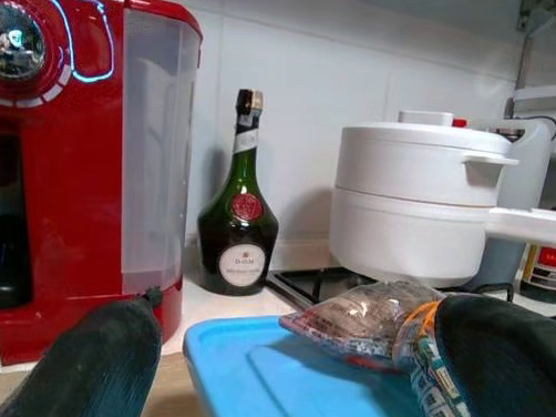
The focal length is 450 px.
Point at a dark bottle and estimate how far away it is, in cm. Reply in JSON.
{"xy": [238, 226], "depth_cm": 52.6}
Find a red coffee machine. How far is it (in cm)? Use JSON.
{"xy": [49, 108], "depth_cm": 31.6}
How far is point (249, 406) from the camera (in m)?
0.188
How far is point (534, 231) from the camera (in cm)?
47.7
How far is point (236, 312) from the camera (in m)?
0.512
